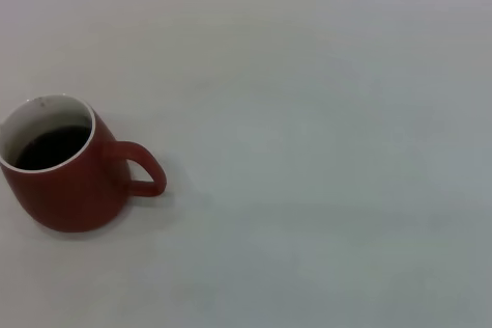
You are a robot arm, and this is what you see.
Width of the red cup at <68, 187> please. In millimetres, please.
93 millimetres

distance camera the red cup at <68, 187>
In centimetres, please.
51.5 centimetres

